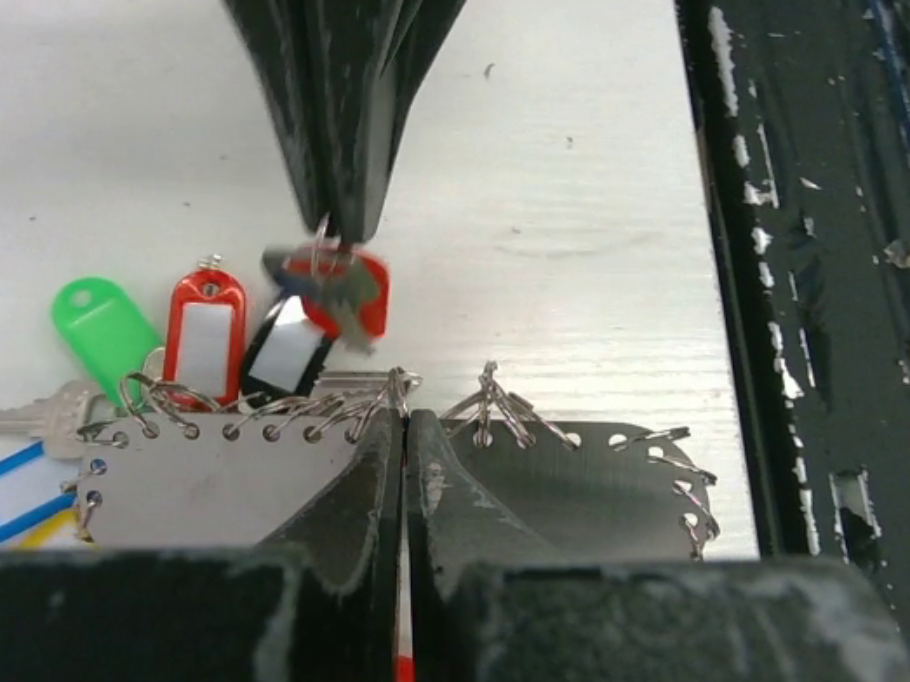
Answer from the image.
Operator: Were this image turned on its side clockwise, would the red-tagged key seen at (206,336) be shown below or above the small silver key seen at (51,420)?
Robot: below
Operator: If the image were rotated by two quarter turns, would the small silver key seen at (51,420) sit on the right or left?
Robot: right
